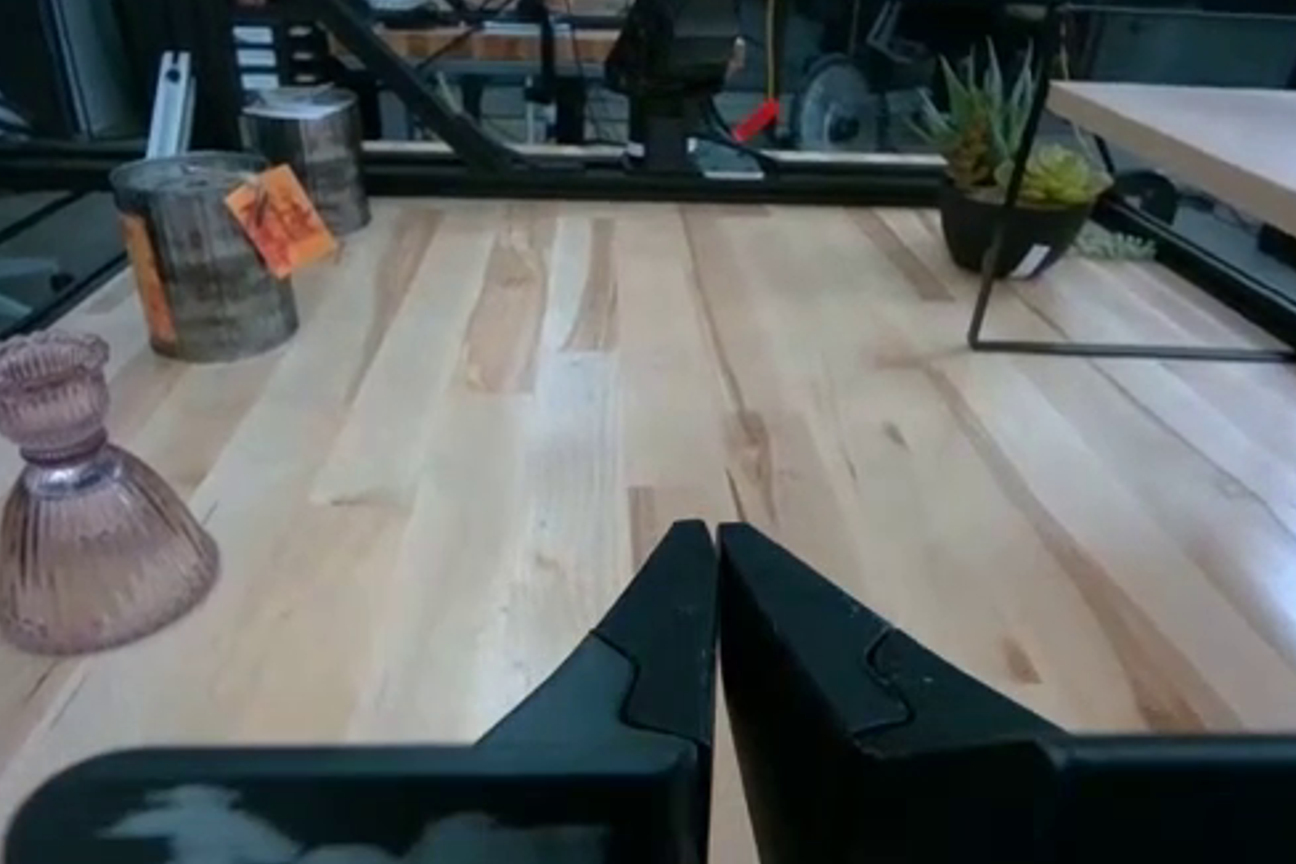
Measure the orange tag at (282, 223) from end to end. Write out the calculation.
Actual size ≈ 4.6 cm
Opposite edges: (257, 183), (307, 264)
Size in pixels = √((307 - 257)² + (264 - 183)²) = 95 px
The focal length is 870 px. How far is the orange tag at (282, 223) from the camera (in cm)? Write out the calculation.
Depth = focal length × actual size / size in pixels = 870 × 4.6 / 95 = 42.1 cm
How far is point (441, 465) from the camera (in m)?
0.374
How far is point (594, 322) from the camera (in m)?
0.510
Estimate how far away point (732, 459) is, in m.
0.385
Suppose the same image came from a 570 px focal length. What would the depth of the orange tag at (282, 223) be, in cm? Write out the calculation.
Depth = focal length × actual size / size in pixels = 570 × 4.6 / 95 = 27.6 cm
